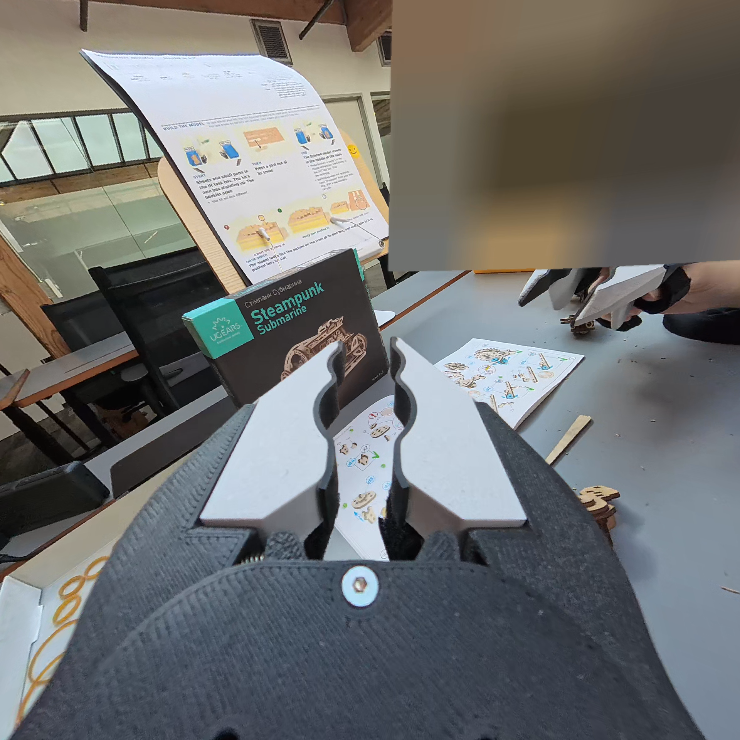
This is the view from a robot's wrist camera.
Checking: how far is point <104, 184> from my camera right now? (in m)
Around 3.308 m.
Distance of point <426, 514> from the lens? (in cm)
Around 6.8 cm.
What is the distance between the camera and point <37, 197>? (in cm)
Around 301.1 cm.
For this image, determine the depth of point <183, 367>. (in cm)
Around 127.0 cm.
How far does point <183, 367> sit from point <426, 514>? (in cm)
Around 143.2 cm.
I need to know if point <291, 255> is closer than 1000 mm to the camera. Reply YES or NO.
YES.
